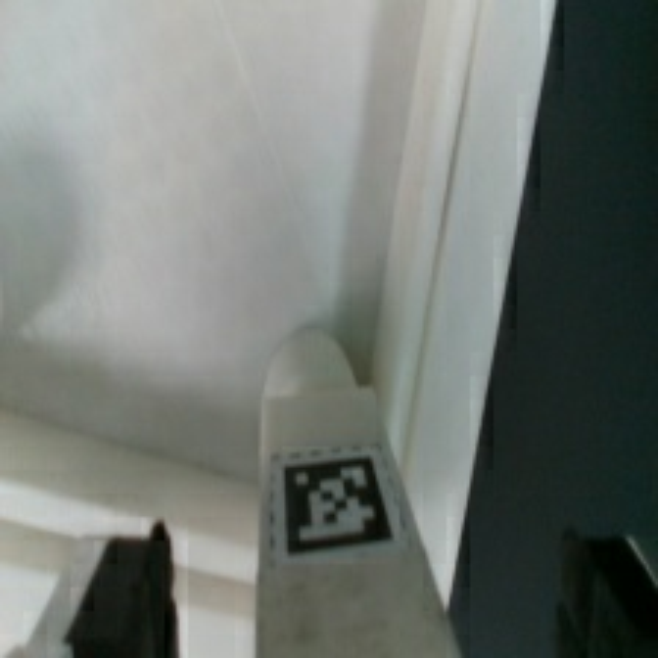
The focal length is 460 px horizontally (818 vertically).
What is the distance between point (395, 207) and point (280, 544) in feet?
0.291

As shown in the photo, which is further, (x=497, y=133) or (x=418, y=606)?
(x=497, y=133)

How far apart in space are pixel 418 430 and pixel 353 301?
0.035 metres

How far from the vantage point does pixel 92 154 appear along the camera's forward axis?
0.468 ft

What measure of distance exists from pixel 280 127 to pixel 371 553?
9.0 cm

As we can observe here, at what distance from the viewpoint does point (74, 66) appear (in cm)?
13.9

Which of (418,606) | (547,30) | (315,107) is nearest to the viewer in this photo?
(418,606)

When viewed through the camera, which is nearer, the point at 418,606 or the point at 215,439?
the point at 418,606

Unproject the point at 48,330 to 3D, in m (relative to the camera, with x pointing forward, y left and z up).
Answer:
(0.148, 0.091, -0.001)

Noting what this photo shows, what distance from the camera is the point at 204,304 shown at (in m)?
0.154

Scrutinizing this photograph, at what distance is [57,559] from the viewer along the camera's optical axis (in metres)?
0.136

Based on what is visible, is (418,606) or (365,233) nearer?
(418,606)

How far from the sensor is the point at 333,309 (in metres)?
0.160

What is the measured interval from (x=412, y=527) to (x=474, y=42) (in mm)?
78

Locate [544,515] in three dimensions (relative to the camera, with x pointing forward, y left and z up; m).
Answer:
(0.185, -0.084, -0.043)

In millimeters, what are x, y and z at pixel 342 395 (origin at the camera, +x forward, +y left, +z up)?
(126, -2, -11)

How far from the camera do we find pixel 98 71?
0.140 meters

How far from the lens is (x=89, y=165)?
143mm

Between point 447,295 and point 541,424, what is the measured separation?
0.225 feet

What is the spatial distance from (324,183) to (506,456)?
0.303ft

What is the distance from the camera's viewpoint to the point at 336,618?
0.251 ft

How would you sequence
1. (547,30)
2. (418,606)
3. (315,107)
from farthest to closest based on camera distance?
(315,107) > (547,30) > (418,606)

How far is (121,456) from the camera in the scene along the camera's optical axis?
0.153m
